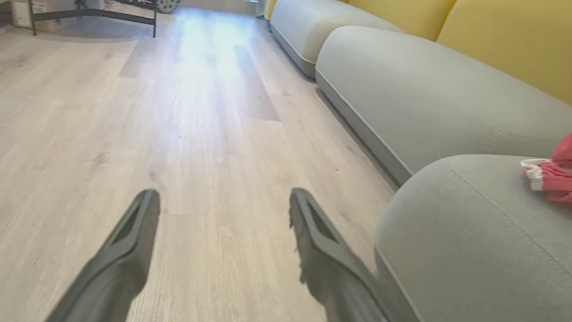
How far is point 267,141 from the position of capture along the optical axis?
4.117 ft

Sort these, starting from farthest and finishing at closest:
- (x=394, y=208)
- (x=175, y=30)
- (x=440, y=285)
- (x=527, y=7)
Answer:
(x=175, y=30) > (x=527, y=7) > (x=394, y=208) > (x=440, y=285)

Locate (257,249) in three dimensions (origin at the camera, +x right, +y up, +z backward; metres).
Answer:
(-0.071, -0.213, -0.786)

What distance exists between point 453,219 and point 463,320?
0.488ft

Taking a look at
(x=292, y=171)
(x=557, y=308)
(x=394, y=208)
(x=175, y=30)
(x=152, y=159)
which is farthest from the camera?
(x=175, y=30)

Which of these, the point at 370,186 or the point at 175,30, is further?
the point at 175,30

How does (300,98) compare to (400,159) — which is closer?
(400,159)

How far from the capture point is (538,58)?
4.444 feet

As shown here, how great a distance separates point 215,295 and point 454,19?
1.806 m

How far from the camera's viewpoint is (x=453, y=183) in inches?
23.46

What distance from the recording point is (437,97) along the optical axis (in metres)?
1.020

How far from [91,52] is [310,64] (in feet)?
4.046

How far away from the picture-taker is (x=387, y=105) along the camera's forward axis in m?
1.202

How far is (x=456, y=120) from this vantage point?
0.928 meters

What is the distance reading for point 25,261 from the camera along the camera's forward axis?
59.0 centimetres

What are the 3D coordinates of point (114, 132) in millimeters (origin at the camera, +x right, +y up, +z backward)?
(-589, 101, -1052)

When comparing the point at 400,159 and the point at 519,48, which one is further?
the point at 519,48

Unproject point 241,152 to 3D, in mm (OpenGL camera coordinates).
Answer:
(-158, 32, -1142)

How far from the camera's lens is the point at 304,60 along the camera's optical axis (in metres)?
1.955

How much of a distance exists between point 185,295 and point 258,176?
48.0 cm

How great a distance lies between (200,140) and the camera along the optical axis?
114.8cm

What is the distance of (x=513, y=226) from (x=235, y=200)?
24.34 inches

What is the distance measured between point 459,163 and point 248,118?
2.959 ft
